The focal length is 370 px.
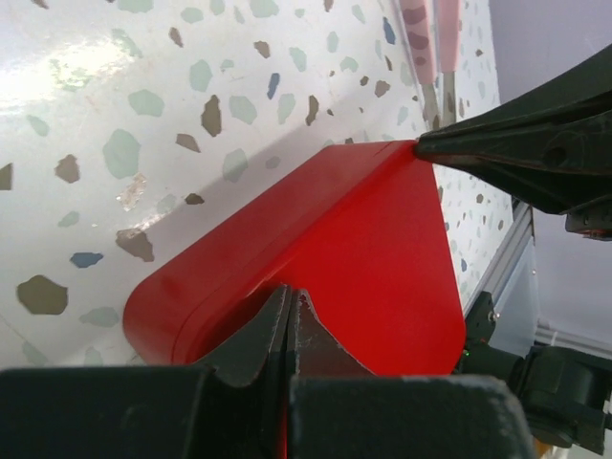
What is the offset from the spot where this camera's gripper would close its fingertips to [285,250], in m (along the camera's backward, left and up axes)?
(-0.005, 0.003, 0.017)

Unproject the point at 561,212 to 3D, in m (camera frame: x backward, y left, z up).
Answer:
(-0.183, -0.124, 0.010)

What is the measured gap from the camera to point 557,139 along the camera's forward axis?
14.1cm

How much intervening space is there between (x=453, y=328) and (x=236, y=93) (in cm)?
21.8

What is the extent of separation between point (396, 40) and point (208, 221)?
0.216 meters

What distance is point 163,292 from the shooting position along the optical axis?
158mm

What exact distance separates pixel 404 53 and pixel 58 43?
251mm

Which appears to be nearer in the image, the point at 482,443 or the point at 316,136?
the point at 482,443

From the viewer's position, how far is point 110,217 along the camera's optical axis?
0.534ft

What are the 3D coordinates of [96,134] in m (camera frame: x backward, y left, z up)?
(-0.155, 0.091, 0.041)

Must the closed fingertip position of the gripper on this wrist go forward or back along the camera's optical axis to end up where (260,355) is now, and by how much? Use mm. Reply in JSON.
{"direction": "back", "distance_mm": 69}

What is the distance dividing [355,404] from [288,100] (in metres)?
0.217

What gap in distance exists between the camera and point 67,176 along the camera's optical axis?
149mm

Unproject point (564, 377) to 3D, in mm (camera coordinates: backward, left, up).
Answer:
(-351, -241, -138)

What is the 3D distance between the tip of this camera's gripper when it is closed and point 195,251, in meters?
0.062

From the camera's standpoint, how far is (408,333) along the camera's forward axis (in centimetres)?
22.4

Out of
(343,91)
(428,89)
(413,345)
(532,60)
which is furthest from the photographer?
(532,60)

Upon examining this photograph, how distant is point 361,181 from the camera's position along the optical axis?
0.605ft

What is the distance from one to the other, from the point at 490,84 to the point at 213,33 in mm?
372

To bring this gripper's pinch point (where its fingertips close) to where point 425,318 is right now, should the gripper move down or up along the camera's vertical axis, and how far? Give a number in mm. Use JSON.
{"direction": "down", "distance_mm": 31}

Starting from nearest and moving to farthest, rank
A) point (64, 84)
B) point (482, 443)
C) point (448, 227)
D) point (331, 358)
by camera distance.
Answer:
point (482, 443) < point (331, 358) < point (64, 84) < point (448, 227)

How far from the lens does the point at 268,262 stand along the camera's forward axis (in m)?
0.148

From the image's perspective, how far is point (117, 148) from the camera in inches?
6.35

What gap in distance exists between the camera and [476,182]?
44.2 centimetres

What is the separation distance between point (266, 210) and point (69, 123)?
0.093 meters

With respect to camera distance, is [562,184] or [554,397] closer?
[562,184]

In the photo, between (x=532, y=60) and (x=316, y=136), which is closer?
(x=316, y=136)
